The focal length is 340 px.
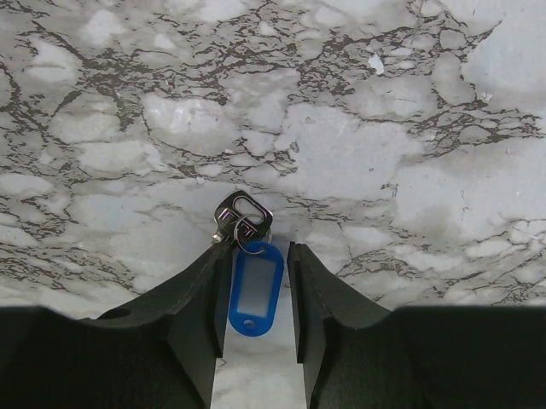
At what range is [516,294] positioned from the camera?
0.18 metres

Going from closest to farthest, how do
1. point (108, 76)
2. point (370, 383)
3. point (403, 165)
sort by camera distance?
point (370, 383), point (108, 76), point (403, 165)

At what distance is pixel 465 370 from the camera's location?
30 mm

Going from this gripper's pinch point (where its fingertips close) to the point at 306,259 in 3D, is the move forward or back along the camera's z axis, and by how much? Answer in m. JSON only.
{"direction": "back", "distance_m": 0.029}

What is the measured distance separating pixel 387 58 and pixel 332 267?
9.8cm

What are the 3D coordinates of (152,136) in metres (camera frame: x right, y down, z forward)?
(-0.052, -0.030, 0.141)

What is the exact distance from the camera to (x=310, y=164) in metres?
0.15

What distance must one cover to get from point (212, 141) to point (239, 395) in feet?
0.43

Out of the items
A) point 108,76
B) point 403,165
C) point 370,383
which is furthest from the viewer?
point 403,165

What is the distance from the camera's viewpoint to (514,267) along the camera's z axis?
17.6 cm

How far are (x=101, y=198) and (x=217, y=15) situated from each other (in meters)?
0.09

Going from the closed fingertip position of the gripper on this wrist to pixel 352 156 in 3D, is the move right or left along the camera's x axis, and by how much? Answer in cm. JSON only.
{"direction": "right", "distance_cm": 4.2}

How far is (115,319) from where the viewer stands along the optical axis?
0.214ft

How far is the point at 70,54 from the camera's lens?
130 millimetres

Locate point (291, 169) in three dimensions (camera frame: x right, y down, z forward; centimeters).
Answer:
(0.7, -1.7, 15.1)

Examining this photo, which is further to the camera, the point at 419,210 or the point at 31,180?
the point at 419,210

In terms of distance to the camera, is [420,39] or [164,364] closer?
[164,364]

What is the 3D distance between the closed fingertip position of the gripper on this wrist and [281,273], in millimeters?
17

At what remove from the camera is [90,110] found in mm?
135

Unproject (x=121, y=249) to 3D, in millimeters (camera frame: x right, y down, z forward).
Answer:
(-70, 18, 150)

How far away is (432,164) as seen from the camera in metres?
0.16

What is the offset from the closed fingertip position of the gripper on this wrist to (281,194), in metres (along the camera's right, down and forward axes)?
(0.010, -0.025, 0.004)

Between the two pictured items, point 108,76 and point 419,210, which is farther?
point 419,210

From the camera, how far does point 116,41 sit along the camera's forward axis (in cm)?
13.1

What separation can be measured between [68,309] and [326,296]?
13.1cm

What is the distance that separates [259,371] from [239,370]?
11mm
